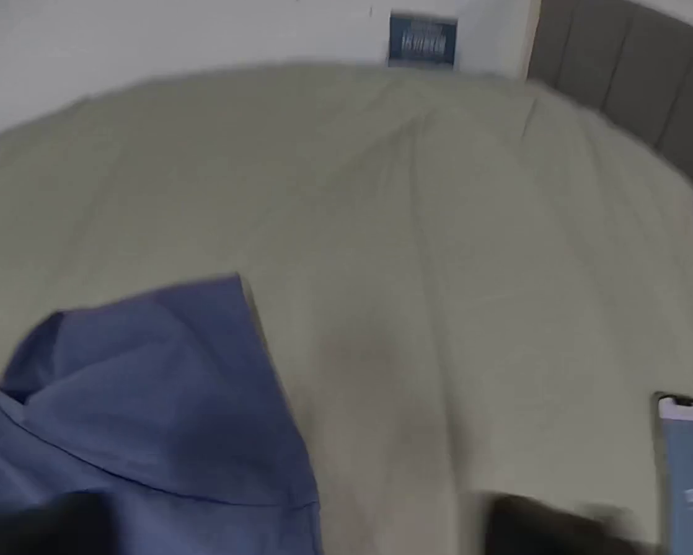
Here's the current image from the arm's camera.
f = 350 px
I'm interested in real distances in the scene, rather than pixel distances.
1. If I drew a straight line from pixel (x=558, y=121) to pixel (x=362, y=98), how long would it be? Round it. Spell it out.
Thirty-two centimetres.
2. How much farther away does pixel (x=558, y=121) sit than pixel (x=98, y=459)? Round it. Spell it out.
Thirty-two centimetres.
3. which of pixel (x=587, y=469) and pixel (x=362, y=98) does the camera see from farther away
Pixel (x=362, y=98).
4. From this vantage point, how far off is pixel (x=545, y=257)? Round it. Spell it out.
Twenty-six centimetres.
